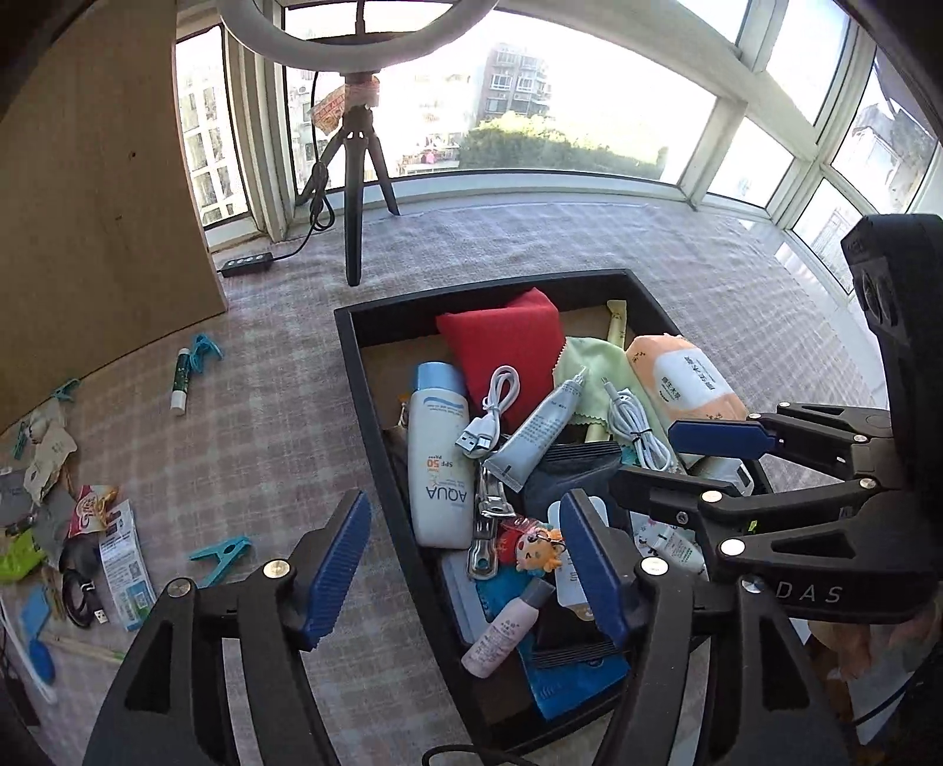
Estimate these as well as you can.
**Can I get the width of the sunscreen bottle? (in inches) Tell me briefly.**
I'd put it at 1.5 inches.

**How far off is the grey tube from whoever took this picture? (in inches) Tell me briefly.**
Somewhere near 9.1 inches.

**How far apart, point to point, are the grey tube at [540, 428] and the glue stick at [180, 377]? (in inches) Tell me briefly.**
It comes to 12.4 inches.

